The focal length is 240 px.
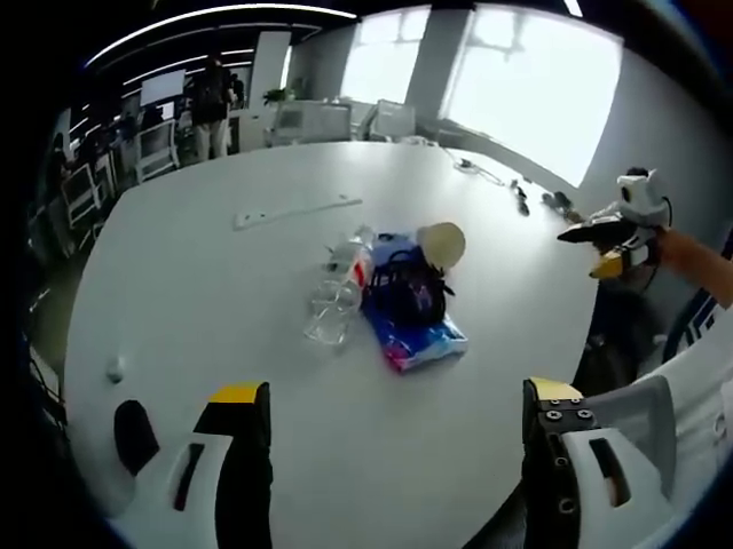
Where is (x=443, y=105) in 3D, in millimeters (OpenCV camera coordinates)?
(611, -2000, 2178)

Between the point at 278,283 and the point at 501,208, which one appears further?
the point at 501,208

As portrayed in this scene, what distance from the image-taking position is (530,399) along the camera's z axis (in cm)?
8.7

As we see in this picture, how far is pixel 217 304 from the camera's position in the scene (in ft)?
0.871

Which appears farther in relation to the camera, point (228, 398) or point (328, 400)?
point (328, 400)

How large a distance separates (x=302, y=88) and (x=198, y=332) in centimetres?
603.5

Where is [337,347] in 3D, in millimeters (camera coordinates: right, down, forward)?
(-60, 75, 269)

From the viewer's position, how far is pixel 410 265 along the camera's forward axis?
34.6cm

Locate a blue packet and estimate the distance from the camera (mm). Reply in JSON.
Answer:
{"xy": [420, 340], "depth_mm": 281}

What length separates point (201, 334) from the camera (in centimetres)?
22.8

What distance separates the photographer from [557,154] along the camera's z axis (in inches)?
63.94

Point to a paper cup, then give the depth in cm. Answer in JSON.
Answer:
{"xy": [442, 243], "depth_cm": 34.9}

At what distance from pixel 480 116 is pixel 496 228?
7.495 feet

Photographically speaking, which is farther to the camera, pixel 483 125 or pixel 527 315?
pixel 483 125

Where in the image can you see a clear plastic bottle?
(336, 296)

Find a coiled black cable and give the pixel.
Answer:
[404,288]

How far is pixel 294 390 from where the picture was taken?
219 mm

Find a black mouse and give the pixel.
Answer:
(133, 434)

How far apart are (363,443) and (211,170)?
0.855 metres

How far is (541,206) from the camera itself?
97.7 centimetres

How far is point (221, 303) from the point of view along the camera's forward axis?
0.268m

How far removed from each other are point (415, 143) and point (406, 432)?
213.3 centimetres

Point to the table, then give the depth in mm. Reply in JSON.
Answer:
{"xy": [229, 286], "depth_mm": 292}
